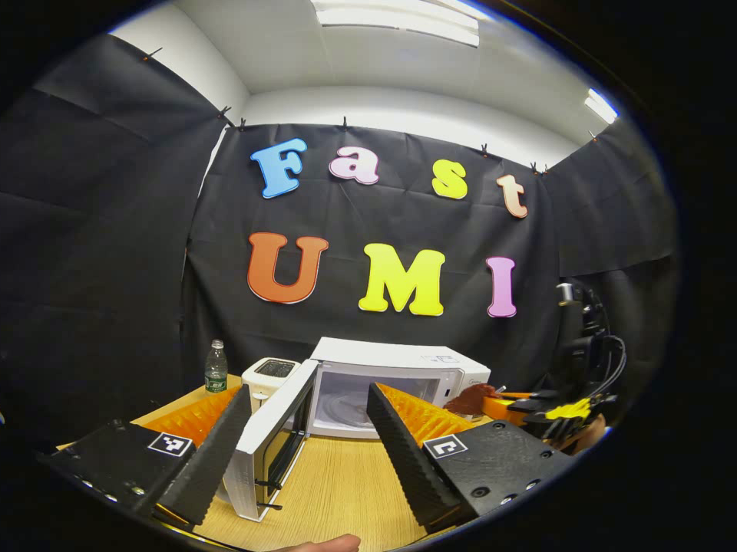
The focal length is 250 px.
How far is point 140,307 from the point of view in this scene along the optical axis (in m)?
0.55

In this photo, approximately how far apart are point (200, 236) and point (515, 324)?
1379 mm

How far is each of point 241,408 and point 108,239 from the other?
0.80 m

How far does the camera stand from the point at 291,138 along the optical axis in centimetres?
97.5

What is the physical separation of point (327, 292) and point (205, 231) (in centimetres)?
56.4

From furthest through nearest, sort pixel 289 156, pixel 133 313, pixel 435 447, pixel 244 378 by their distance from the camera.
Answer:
pixel 289 156 → pixel 133 313 → pixel 244 378 → pixel 435 447

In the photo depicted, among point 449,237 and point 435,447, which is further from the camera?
point 449,237

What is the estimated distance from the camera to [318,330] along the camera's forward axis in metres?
0.84

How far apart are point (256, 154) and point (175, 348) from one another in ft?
3.41

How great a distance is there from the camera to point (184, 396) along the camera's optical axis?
1.443 ft

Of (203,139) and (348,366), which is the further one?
(203,139)

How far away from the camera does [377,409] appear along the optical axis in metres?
0.12

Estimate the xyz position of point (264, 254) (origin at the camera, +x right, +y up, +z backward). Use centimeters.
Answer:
(-38.6, 9.6, -85.5)

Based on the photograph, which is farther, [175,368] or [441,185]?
[441,185]

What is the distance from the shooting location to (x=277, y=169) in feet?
3.07

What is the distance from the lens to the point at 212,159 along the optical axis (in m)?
0.84

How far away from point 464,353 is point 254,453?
0.91 meters

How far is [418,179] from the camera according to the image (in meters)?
1.03

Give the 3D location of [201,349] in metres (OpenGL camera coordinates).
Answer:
(-0.630, -0.332, -0.747)

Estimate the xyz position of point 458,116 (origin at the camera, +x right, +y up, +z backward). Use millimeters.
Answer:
(666, 1161, -1214)

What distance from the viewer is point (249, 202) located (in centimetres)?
88.7

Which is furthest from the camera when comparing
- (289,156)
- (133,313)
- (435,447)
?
(289,156)

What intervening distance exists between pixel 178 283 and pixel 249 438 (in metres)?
0.87
